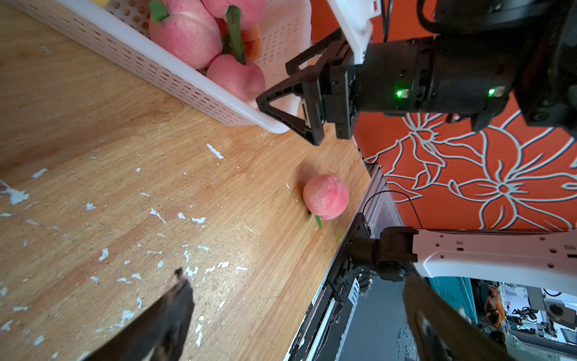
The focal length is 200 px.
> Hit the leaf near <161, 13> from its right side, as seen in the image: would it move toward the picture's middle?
No.
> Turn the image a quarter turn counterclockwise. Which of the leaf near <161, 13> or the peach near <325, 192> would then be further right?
The peach.
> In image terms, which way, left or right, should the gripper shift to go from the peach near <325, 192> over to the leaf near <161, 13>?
Left.
